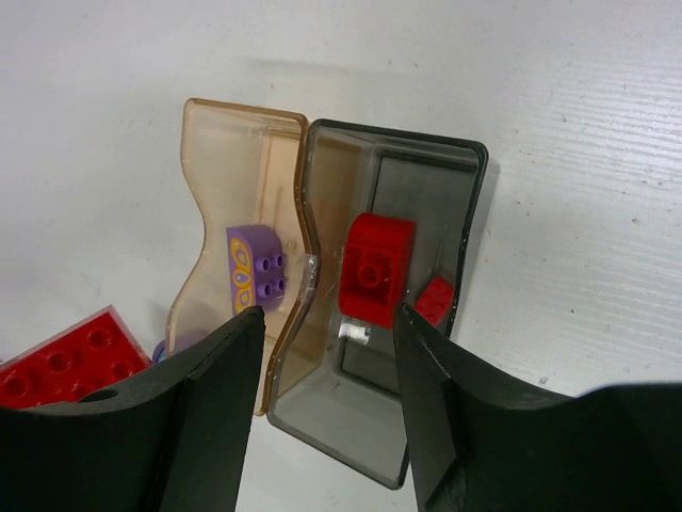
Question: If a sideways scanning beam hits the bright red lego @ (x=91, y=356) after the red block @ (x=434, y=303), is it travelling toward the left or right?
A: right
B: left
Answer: B

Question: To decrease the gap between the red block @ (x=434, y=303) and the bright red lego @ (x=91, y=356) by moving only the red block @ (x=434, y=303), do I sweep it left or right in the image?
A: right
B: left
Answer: B

